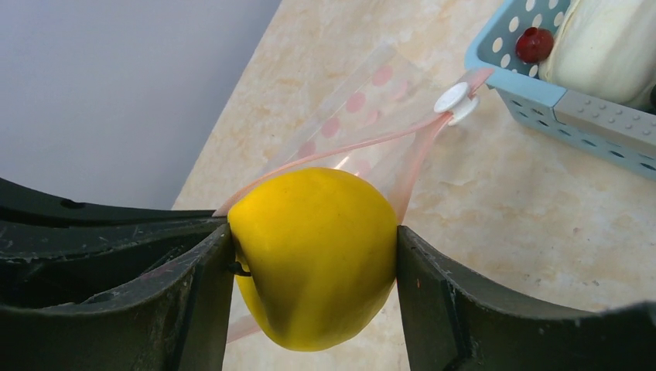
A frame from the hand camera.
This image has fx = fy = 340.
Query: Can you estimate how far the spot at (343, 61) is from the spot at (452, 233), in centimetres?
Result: Roughly 26.5 centimeters.
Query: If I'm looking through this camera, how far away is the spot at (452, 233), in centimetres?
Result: It's roughly 25.1 centimeters from the lens.
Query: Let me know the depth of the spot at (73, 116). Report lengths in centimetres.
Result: Roughly 51.7 centimeters from the viewpoint.
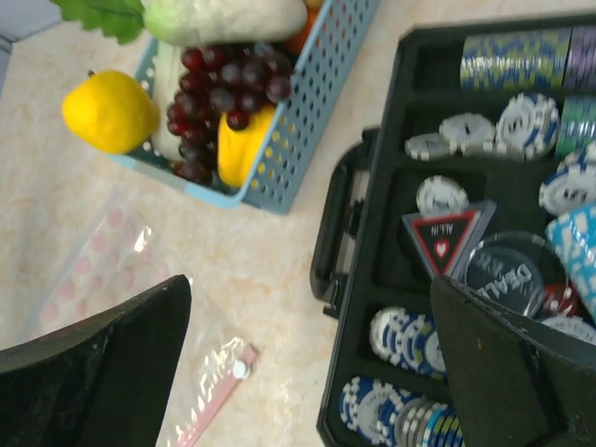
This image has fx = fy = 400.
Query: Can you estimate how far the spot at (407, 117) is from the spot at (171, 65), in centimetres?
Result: Roughly 23.9 centimeters.
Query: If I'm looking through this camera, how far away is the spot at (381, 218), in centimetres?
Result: It's roughly 29.9 centimeters from the lens.
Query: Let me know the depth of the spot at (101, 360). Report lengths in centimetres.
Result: Roughly 8.8 centimeters from the viewpoint.
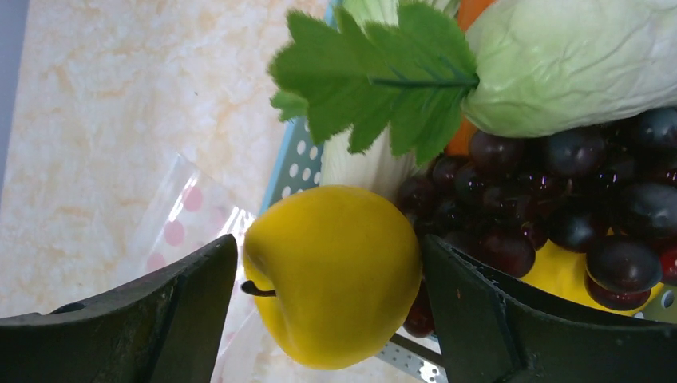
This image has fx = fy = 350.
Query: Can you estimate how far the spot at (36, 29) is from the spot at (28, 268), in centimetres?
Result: Roughly 32.3 centimeters.
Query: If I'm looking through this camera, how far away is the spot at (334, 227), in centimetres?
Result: It's roughly 12.9 centimeters from the lens.
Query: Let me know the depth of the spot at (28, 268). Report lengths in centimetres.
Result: Roughly 42.7 centimeters from the viewpoint.
